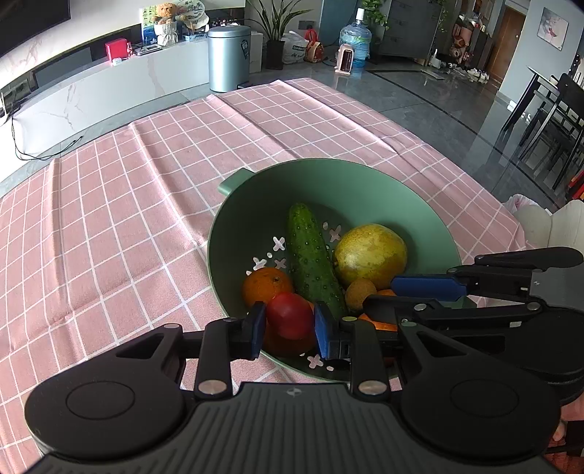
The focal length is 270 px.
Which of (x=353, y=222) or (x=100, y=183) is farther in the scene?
(x=100, y=183)

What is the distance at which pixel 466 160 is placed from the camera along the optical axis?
4.248 ft

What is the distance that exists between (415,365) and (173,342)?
7.7cm

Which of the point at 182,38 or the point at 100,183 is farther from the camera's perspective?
the point at 182,38

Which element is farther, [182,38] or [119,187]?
[182,38]

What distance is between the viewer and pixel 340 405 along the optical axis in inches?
2.14

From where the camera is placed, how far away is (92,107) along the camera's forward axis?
1072 mm

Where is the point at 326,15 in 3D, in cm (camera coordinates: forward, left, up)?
(179.4, -30.2, 205.8)

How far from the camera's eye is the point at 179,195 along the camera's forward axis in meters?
0.310

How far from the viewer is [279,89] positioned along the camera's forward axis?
533 millimetres

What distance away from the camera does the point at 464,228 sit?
33.4 cm

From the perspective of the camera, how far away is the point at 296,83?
56.5 cm

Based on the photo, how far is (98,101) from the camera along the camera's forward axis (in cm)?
107.2

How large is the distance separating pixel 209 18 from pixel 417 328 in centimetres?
206.8

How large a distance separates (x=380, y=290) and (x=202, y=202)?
0.221 m

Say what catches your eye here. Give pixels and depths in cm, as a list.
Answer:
- yellow-green pear (371,255): 21.9 cm
- bumpy dark green cucumber (310,259): 22.7 cm
- bowl (339,182): 26.2 cm
- red tomato (290,315): 13.8 cm

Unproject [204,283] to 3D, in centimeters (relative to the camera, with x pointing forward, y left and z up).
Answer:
(24.5, 8.3, -3.7)

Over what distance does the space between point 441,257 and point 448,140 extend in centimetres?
157.8
